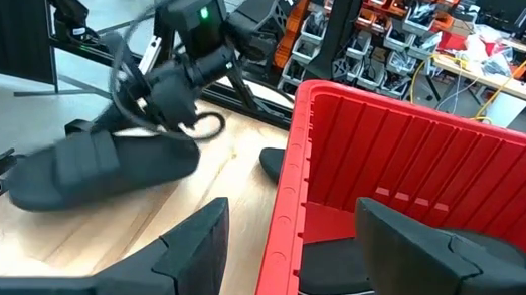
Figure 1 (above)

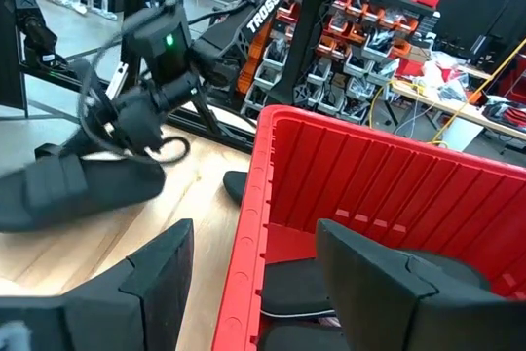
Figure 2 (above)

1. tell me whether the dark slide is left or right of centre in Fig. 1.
left
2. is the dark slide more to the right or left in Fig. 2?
left
